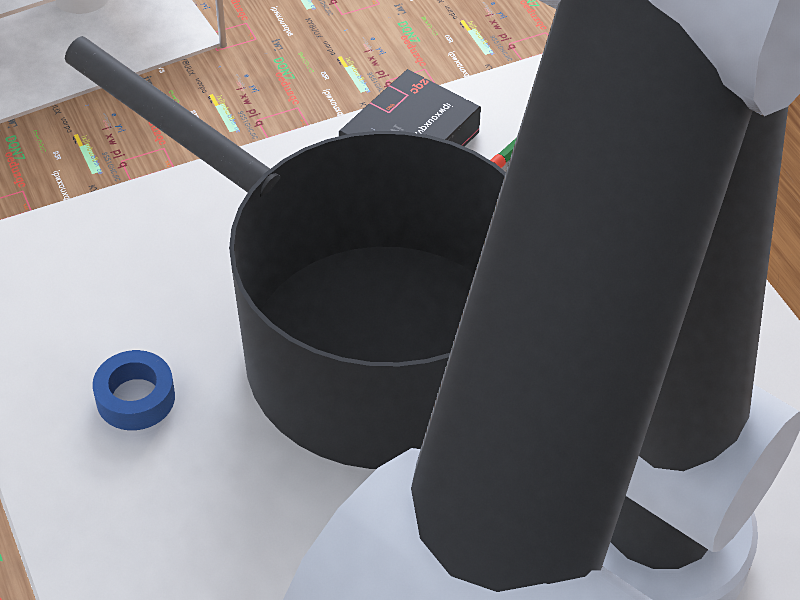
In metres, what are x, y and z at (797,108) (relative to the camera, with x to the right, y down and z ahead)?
(0.374, -0.180, 1.460)

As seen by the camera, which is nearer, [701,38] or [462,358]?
[701,38]

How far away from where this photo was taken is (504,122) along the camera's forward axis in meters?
1.220

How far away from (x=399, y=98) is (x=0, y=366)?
1.193ft

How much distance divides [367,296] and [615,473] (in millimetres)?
603

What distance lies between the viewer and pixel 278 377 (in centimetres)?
97.6

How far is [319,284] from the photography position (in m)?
1.105

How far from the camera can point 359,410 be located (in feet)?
3.148

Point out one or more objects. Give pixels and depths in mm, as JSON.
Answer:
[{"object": "pot", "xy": [339, 269], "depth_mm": 1115}]

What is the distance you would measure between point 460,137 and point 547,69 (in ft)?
2.254

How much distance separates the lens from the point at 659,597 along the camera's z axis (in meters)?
0.915

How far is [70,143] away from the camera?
219.2cm

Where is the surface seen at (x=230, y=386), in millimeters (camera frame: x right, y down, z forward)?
(-115, 59, 1052)

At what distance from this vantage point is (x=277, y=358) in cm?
95.9

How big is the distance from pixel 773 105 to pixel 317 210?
0.609 m

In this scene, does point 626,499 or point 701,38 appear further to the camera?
point 626,499

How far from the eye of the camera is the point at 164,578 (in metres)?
0.957

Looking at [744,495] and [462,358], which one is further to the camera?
[744,495]
